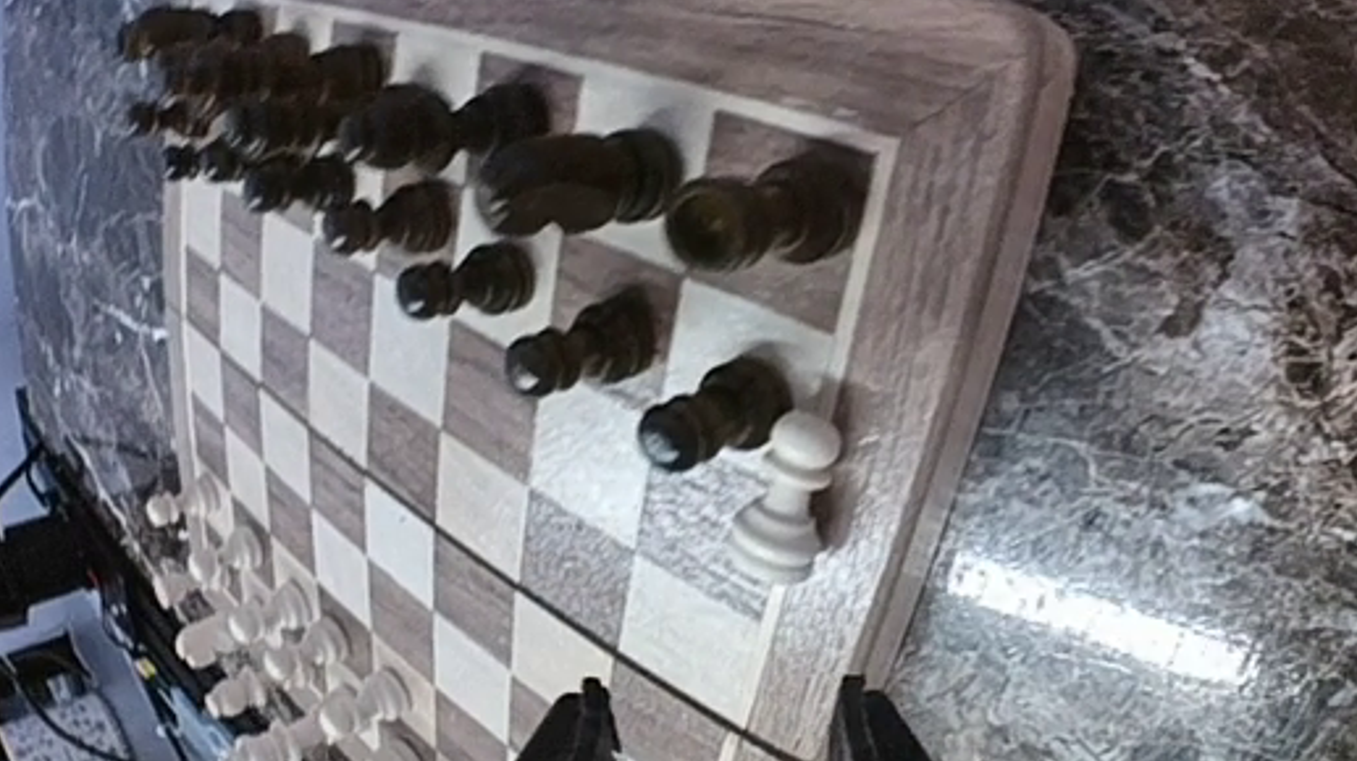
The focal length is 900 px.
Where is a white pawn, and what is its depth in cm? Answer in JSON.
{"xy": [775, 541], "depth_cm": 14.5}
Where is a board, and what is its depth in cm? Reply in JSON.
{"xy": [500, 549], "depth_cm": 20.1}
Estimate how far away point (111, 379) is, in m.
0.44
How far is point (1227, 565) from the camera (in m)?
0.13
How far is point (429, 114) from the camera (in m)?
0.15
